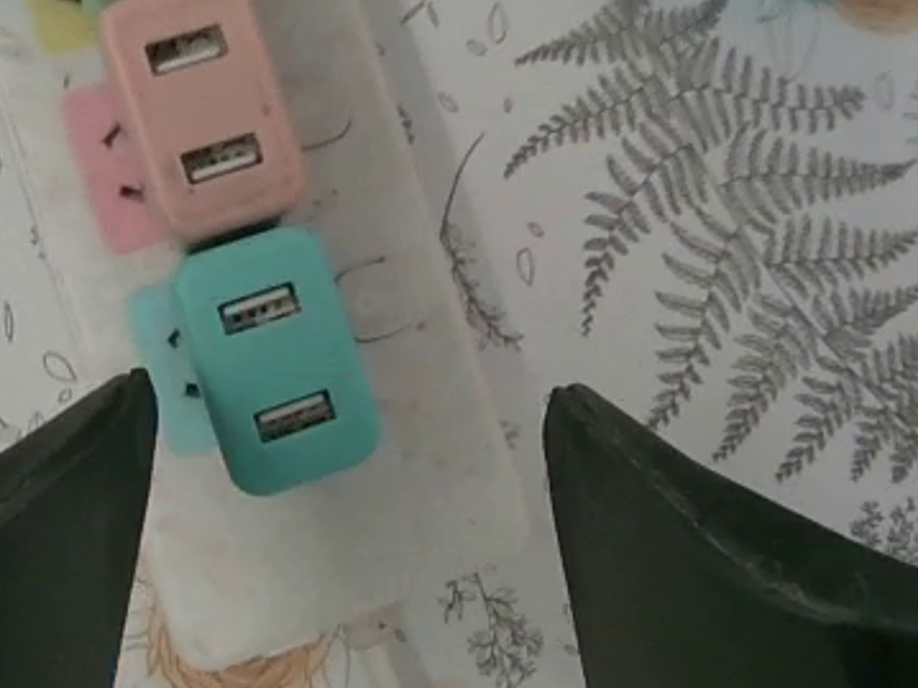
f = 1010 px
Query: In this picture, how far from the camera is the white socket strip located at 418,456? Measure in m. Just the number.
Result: 0.208
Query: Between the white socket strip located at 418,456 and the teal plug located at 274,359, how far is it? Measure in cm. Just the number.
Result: 6.0
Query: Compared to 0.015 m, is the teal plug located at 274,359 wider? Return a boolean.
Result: True
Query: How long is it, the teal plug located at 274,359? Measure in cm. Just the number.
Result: 4.0
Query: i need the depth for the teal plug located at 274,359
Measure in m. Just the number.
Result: 0.159
